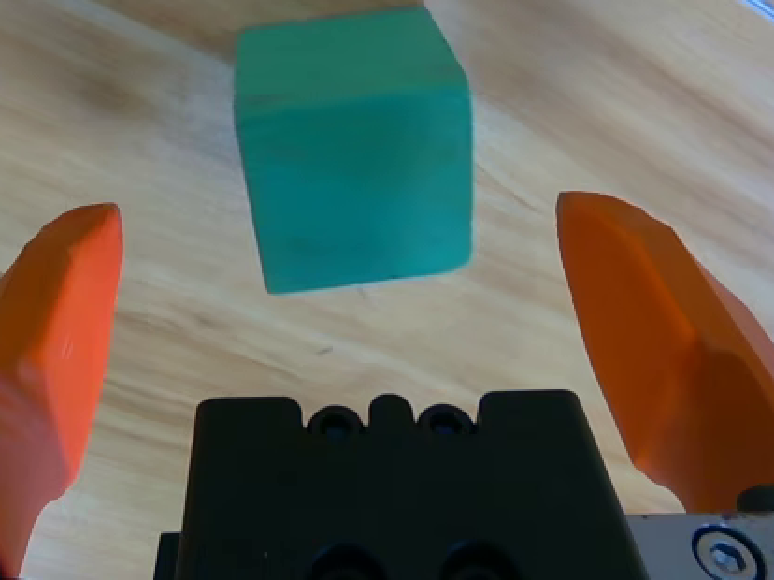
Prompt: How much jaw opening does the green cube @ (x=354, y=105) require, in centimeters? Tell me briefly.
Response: The width of the green cube @ (x=354, y=105) is 3.9 cm.

